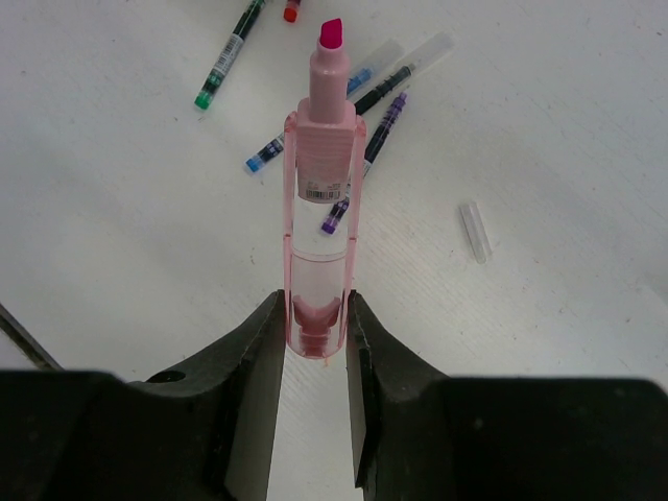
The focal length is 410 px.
Are the camera and the spot at pixel (236,295) separated by more than 0.6m?
A. Yes
B. No
Answer:
B
What's the distance to the spot at pixel (480,132) from the camera position?
A. 1.026m
B. 0.298m
C. 0.553m
Answer:
B
how far is the spot at pixel (611,314) from the spot at pixel (480,132) in real life
A. 0.162m
B. 0.284m
Answer:
A
The spot at pixel (611,314) is how far from the camera?
A. 0.291m
B. 0.889m
C. 0.508m
Answer:
A
